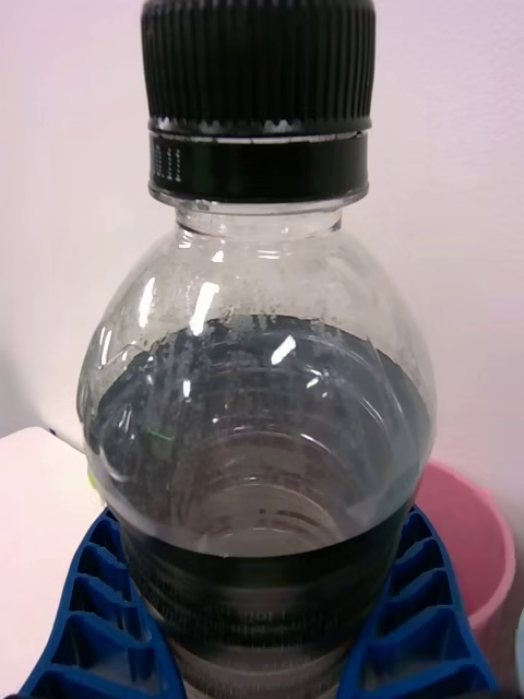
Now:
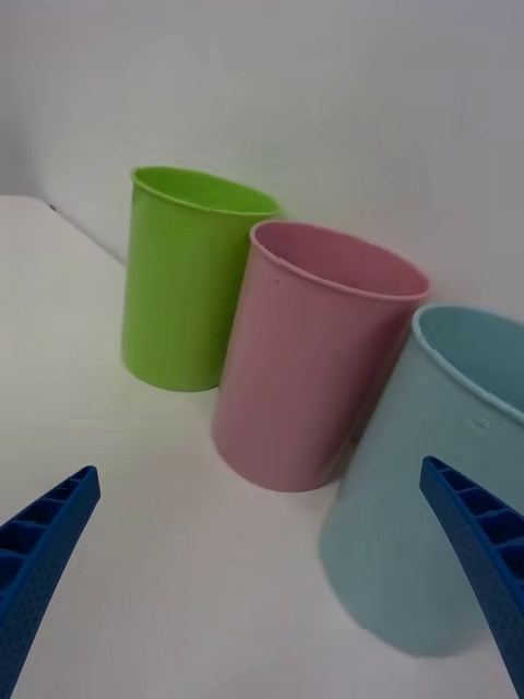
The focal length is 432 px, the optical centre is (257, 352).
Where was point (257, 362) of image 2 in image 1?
out of view
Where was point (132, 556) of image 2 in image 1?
out of view
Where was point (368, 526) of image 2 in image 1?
out of view
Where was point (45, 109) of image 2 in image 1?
[19, 348]
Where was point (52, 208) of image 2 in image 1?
[52, 431]
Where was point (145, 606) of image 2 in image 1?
out of view
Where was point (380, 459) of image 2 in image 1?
out of view
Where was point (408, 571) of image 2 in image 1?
out of view
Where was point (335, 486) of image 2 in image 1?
out of view
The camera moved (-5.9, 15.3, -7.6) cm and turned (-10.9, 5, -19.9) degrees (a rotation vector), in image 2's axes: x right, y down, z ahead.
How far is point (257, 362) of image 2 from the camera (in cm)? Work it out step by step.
Match in image 1: out of view, so can't triangulate
Estimated depth ≈ 36.9 cm
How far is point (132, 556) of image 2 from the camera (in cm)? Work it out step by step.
Match in image 1: out of view, so can't triangulate
Estimated depth ≈ 33.1 cm
